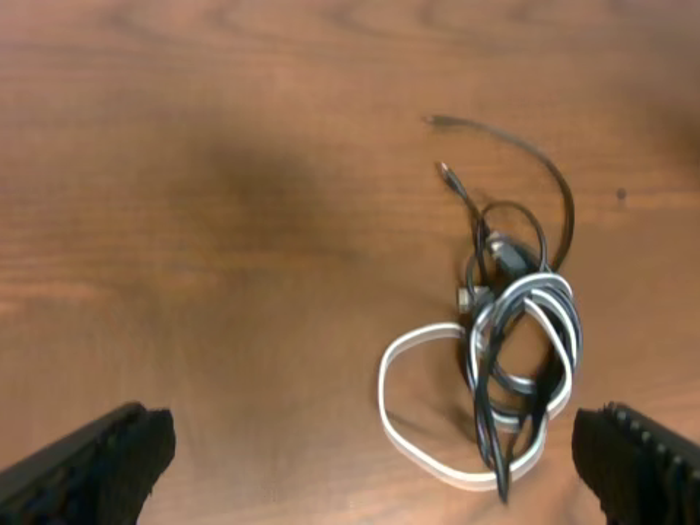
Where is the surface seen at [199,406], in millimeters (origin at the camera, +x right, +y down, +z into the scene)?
(-103, 99, 330)

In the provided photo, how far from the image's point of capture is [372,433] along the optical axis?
13.34 inches

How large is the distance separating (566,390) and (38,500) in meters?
0.356

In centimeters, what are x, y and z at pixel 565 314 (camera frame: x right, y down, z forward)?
(16.6, 4.0, 35.6)

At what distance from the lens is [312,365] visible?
0.349 meters

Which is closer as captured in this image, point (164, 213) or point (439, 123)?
point (164, 213)

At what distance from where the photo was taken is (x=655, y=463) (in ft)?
0.238

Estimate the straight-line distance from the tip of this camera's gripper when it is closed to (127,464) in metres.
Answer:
0.045

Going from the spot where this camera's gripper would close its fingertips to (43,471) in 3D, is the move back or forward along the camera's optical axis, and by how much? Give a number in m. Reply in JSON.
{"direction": "back", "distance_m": 0.027}

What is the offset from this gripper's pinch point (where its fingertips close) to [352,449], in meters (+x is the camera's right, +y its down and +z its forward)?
(-0.003, 0.098, 0.239)

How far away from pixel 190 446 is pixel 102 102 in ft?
0.919

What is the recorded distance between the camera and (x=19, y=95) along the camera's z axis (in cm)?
38.7

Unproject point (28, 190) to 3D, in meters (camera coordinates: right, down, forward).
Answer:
(-0.238, -0.054, 0.363)

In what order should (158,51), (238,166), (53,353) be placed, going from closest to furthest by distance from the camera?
(53,353) < (238,166) < (158,51)

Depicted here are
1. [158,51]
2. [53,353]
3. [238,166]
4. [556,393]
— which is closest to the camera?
[53,353]

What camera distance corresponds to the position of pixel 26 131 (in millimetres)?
378

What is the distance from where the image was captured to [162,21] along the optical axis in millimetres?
429

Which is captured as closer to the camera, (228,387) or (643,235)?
(228,387)

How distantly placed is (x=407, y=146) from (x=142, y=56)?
0.241 metres

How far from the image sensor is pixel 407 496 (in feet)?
1.078

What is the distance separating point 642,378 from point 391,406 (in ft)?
0.709

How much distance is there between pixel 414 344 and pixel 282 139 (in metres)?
0.204

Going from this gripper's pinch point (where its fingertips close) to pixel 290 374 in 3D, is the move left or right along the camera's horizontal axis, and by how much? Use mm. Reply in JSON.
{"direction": "left", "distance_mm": 47}

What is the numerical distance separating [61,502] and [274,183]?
1.109ft

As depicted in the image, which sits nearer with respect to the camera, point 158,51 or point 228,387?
point 228,387

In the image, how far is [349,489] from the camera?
0.325 metres

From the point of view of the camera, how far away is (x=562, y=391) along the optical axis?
349 mm
